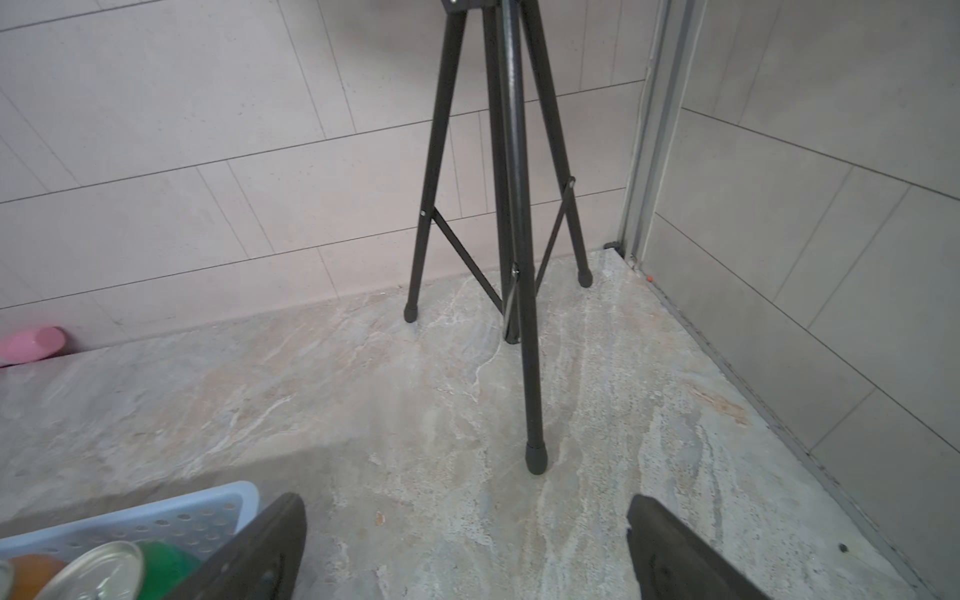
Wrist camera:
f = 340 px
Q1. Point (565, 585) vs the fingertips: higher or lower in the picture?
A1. In the picture, point (565, 585) appears lower than the fingertips.

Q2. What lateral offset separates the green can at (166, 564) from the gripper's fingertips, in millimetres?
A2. Close to 157 millimetres left.

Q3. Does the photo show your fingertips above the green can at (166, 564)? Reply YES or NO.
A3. YES.

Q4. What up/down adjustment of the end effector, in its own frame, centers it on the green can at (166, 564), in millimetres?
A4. You'd move 98 millimetres down.

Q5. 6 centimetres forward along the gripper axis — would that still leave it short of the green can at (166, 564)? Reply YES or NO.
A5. NO

